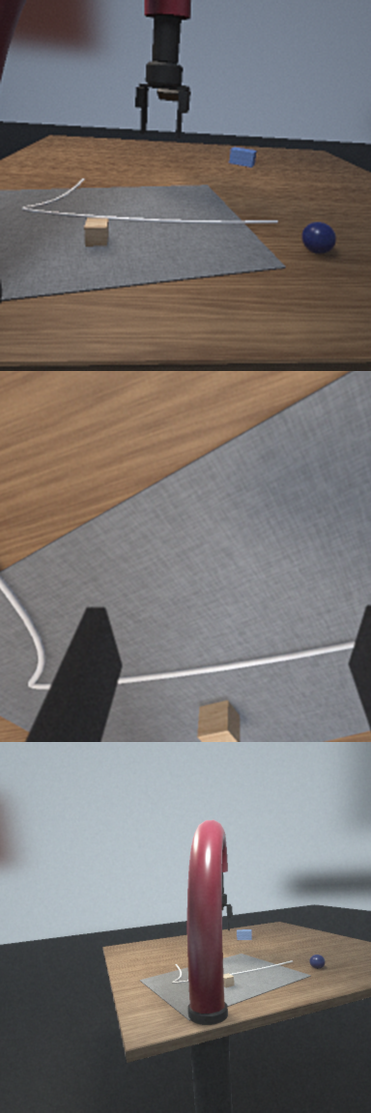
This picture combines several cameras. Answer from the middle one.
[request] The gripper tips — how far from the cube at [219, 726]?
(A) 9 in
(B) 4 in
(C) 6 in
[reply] A
